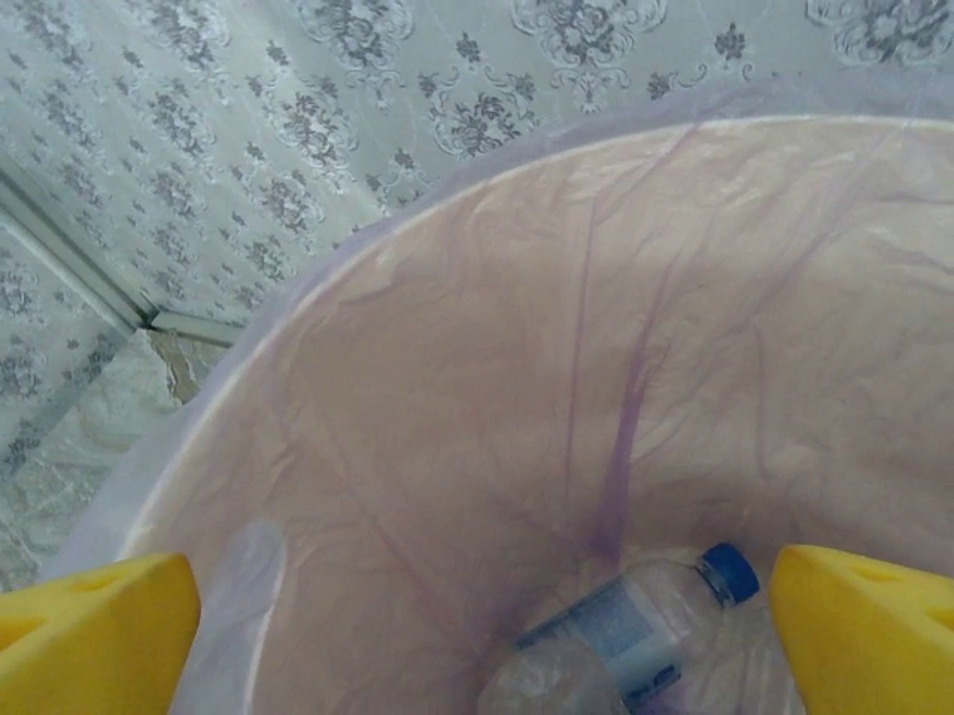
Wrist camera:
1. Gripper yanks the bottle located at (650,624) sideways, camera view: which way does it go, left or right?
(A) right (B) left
B
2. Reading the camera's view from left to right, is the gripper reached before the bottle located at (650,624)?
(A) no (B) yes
B
